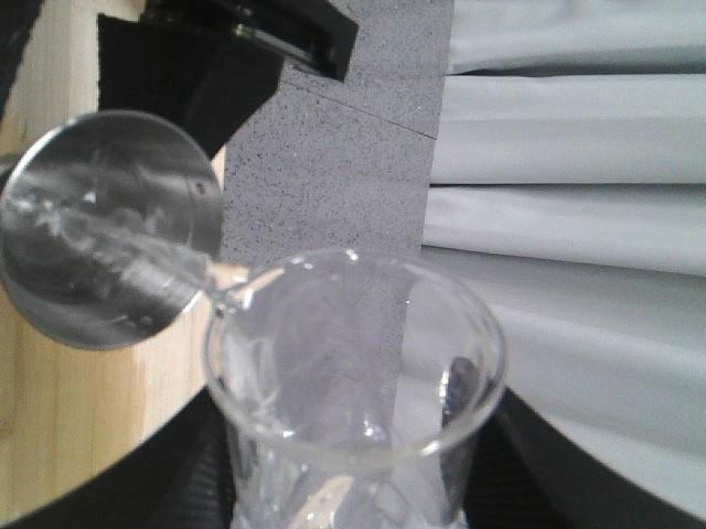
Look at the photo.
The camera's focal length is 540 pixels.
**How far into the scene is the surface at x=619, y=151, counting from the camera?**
About 49.4 cm.

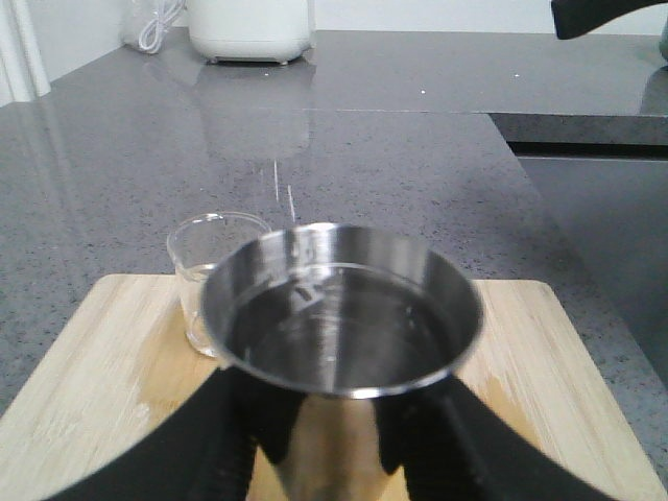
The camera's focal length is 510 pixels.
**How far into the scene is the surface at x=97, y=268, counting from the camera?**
About 36.1 cm.

